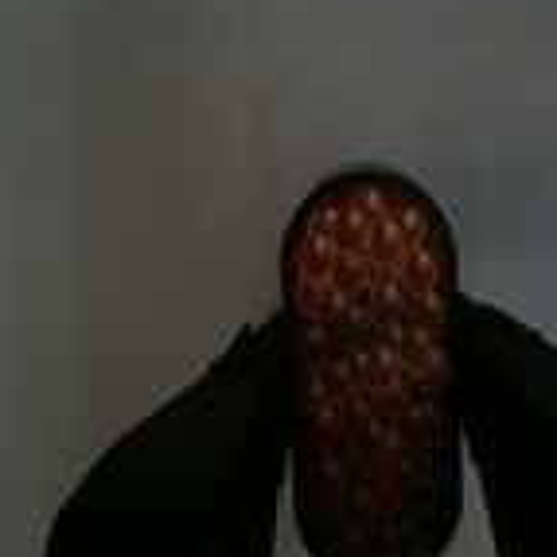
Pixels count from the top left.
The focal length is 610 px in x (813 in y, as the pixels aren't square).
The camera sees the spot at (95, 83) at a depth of 7.5 inches.
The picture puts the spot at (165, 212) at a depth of 7.6 inches.
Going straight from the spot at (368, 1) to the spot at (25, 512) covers 6.3 inches.
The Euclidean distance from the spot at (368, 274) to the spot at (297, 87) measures 3.1 inches.
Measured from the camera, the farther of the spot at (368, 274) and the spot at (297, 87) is the spot at (297, 87).
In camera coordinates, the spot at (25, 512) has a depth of 7.9 inches.
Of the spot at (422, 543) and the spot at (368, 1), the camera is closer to the spot at (422, 543).
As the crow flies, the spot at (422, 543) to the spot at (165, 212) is 4.3 inches.
